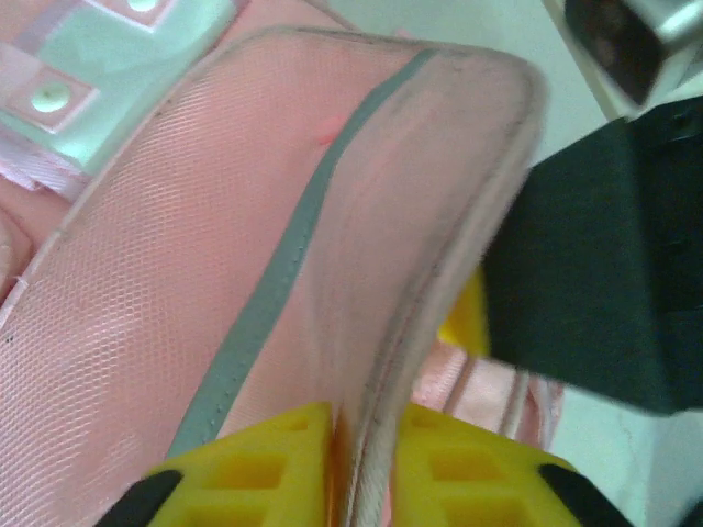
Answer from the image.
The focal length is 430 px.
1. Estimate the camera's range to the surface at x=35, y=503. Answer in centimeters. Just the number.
13.3
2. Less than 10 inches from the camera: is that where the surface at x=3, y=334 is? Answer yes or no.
yes
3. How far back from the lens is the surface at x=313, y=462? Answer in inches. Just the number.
2.6
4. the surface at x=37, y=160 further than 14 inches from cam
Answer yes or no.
no
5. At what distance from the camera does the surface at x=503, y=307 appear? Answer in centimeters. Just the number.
9.5
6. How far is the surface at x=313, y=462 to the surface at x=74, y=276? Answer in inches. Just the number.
4.9
